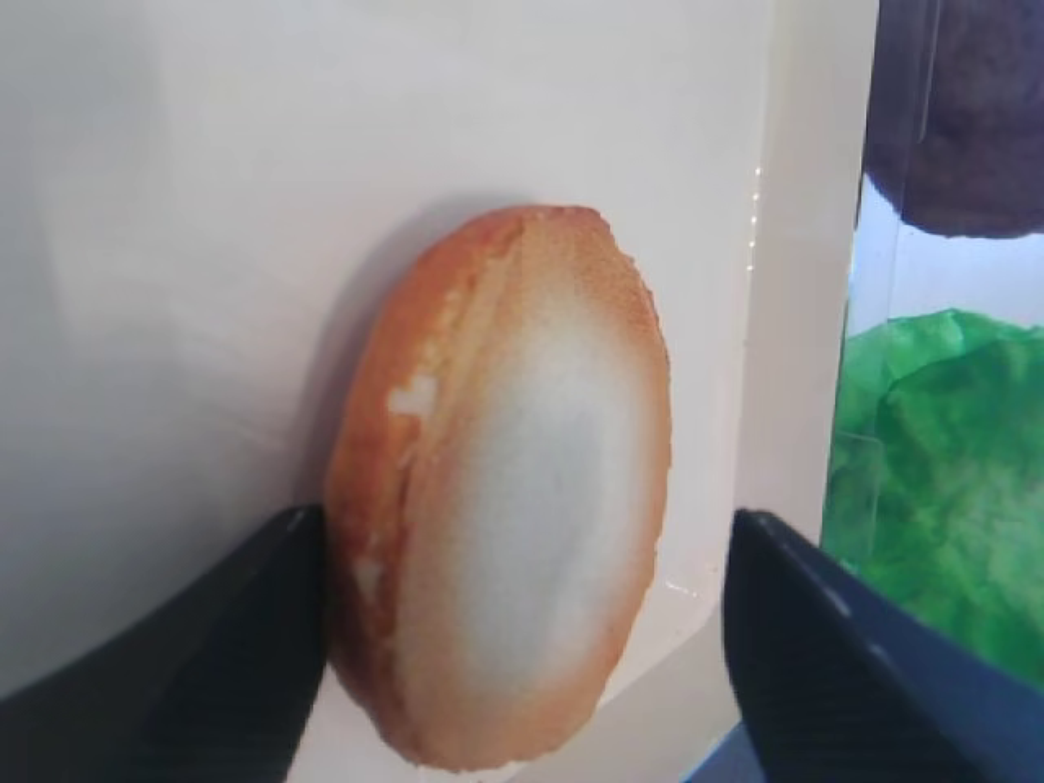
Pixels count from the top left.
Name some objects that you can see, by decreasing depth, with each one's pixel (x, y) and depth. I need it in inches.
green lettuce: [935, 490], 10.0 in
brown bread roll: [495, 490], 4.6 in

